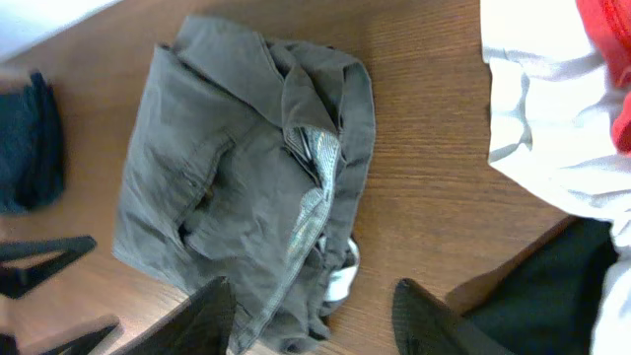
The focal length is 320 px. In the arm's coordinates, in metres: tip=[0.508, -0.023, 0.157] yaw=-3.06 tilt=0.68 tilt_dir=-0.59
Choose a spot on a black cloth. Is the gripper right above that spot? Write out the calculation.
Black cloth: at (537, 312)
Going straight down, the gripper lands at: (433, 219)
Error right in the image ≈ 0.064 m
Error up in the image ≈ -0.049 m
Image right, in the arm's axes = (cos(yaw), sin(yaw)) = (cos(-3.06), sin(-3.06)) = (-0.997, -0.082)
Image up, in the arm's axes = (-sin(yaw), cos(yaw)) = (0.082, -0.997)
Move = error right · image right + error up · image up = 0.064 · (-0.997, -0.082) + (-0.049) · (0.082, -0.997) = (-0.068, 0.044) m
Goal = tip + move = (0.508, -0.023) + (-0.068, 0.044) = (0.440, 0.021) m
Distance to move = √((-0.068)² + 0.044²) = 0.081 m
Lined up (within 0.02 m)? 0.081 ≥ 0.02, so no
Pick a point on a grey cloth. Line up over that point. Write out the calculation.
Grey cloth: at (250, 153)
Going straight down, the gripper lands at: (433, 219)
Error right in the image ≈ -0.138 m
Error up in the image ≈ 0.048 m
Image right, in the arm's axes = (cos(yaw), sin(yaw)) = (cos(-3.06), sin(-3.06)) = (-0.997, -0.082)
Image up, in the arm's axes = (-sin(yaw), cos(yaw)) = (0.082, -0.997)
Move = error right · image right + error up · image up = -0.138 · (-0.997, -0.082) + 0.048 · (0.082, -0.997) = (0.142, -0.037) m
Goal = tip + move = (0.508, -0.023) + (0.142, -0.037) = (0.650, -0.060) m
Distance to move = √(0.142² + (-0.037)²) = 0.147 m
Lined up to begin with (within 0.02 m)? 0.147 ≥ 0.02, so no
